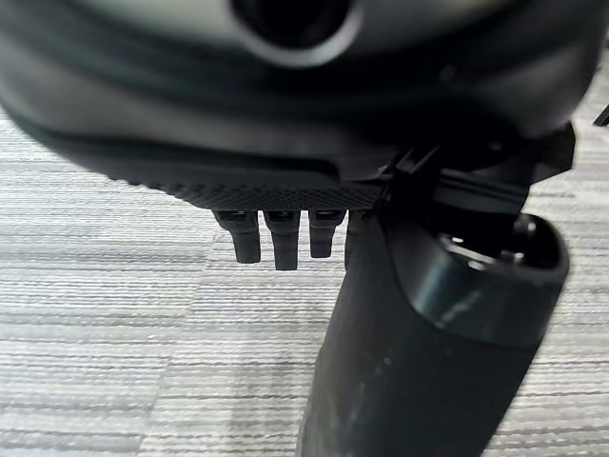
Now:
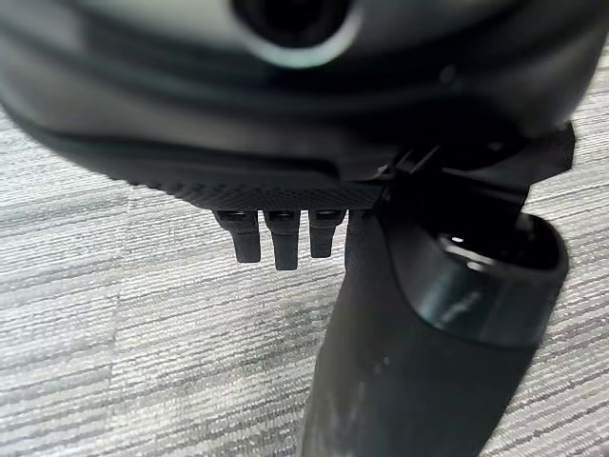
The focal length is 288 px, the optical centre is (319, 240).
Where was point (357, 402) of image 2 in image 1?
on the gripper
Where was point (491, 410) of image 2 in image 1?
on the gripper
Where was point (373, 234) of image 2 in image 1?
on the gripper
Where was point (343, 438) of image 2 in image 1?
on the gripper
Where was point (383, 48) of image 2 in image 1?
on the gripper
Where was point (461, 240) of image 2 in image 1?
on the gripper
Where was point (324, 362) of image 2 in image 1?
on the gripper
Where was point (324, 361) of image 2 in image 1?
on the gripper
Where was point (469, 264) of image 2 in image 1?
on the gripper
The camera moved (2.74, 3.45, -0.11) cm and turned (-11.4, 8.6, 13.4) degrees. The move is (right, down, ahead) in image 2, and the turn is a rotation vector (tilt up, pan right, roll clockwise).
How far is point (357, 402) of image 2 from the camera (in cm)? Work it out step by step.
Match in image 1: it moves with the camera, so can't triangulate
Depth ≈ 6.6 cm
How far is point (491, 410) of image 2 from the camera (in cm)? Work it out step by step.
Match in image 1: it moves with the camera, so can't triangulate
Depth ≈ 5.4 cm
